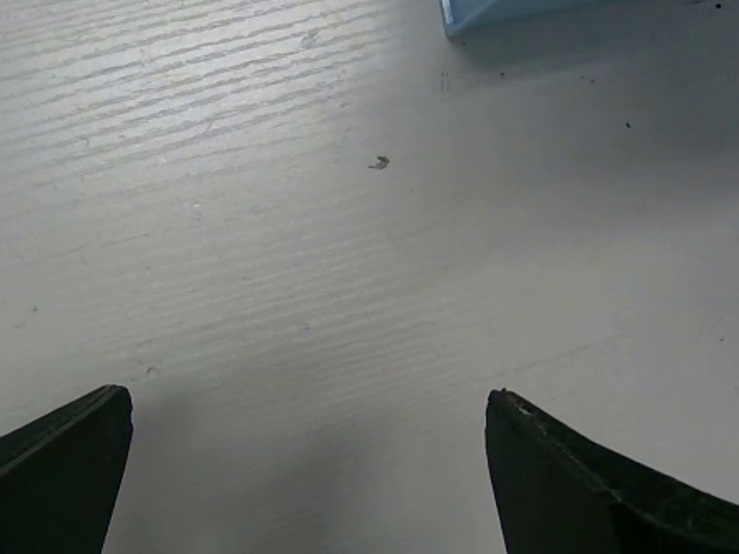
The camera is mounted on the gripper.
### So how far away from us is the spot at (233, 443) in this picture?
around 23 centimetres

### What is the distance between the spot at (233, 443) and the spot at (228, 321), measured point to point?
around 4 centimetres

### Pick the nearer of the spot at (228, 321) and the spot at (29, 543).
the spot at (29, 543)

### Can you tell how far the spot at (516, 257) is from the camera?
around 25 centimetres

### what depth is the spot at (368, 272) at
around 23 centimetres

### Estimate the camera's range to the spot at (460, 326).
around 24 centimetres

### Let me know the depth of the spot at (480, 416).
around 25 centimetres

